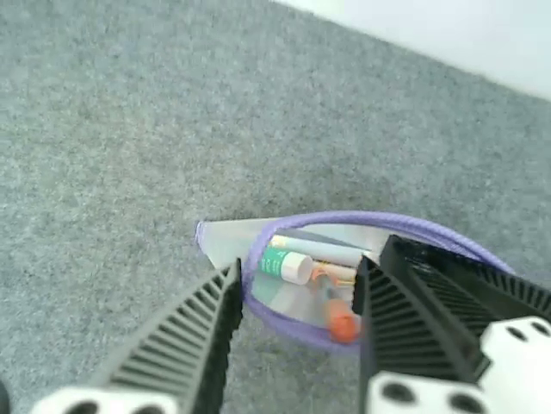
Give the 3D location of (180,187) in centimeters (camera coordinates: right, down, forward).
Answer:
(-8.2, -1.7, 33.9)

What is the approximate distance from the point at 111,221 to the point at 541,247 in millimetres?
422

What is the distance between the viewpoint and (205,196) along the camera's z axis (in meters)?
0.342

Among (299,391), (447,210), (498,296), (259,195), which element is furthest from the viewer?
(447,210)

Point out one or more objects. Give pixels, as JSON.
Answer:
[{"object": "stationery", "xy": [286, 265]}]

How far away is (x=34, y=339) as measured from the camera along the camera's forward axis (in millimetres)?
283

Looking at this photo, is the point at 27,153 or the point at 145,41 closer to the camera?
the point at 27,153

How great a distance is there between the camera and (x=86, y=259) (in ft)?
1.004

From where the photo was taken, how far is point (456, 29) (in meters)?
0.414

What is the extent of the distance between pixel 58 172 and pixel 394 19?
36.4cm

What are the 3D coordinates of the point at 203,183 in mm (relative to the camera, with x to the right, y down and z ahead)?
(-63, -21, 345)

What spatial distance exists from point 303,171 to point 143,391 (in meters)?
0.306

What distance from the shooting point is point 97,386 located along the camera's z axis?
0.077 m

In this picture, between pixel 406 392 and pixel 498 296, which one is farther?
pixel 498 296

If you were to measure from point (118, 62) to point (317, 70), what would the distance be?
0.195 metres

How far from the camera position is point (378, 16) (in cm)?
41.9

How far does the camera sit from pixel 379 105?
0.412m

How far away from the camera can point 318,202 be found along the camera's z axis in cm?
36.5
